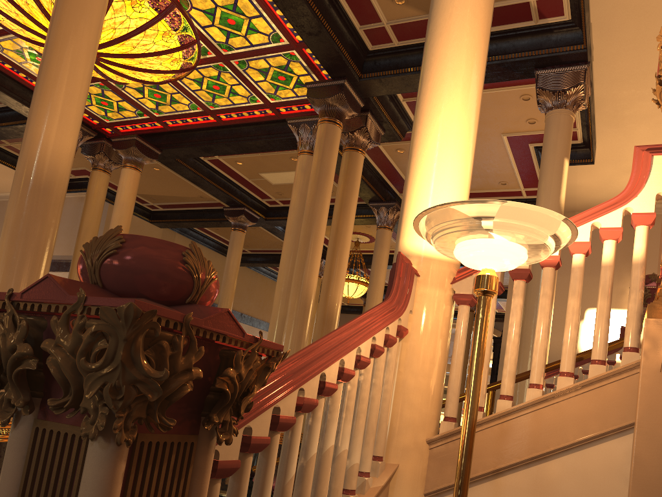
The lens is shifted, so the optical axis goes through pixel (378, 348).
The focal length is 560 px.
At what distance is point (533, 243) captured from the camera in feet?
6.18

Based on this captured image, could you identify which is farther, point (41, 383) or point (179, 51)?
point (179, 51)

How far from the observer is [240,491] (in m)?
1.63

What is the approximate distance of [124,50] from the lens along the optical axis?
24.7 ft

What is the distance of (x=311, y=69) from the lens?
8.16 m

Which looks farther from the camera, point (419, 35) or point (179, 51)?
point (179, 51)

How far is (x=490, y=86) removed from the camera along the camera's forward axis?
813 cm

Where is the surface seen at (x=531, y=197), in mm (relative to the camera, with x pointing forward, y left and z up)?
(11648, -3185, 3140)

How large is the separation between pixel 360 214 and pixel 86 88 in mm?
9245

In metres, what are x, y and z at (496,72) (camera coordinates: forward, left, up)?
(7.30, -1.52, 3.59)

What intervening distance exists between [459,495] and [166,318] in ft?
4.02

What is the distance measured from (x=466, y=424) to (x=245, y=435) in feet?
2.46

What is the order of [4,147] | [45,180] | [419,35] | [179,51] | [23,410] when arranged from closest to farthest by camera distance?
[23,410] < [45,180] < [419,35] < [179,51] < [4,147]

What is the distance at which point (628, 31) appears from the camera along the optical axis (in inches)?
270

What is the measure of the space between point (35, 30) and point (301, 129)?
12.3ft

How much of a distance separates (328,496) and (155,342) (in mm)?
1341

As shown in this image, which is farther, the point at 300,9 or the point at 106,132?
the point at 106,132

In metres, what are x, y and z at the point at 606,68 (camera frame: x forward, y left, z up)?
(7.58, -3.06, 3.78)

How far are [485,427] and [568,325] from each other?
1.98ft

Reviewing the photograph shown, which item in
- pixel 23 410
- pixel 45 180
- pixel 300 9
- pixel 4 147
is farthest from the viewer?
pixel 4 147

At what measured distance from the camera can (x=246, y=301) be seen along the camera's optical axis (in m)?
20.5

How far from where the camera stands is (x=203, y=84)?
9.04 m

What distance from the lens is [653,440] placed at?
223 cm
